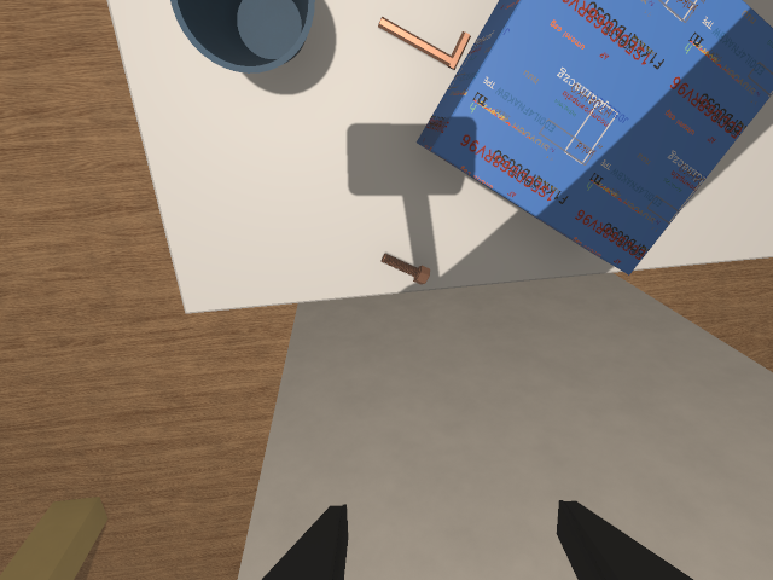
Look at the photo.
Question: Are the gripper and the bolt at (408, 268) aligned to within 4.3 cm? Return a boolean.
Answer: True

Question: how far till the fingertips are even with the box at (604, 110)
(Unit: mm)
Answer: About 178 mm

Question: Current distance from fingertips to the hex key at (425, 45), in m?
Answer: About 0.280 m

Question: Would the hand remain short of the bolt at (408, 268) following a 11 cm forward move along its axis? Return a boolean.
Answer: True

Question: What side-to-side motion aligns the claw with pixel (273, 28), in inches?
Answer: 3.5 in left

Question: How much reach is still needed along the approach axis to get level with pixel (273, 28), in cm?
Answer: About 21.0 cm

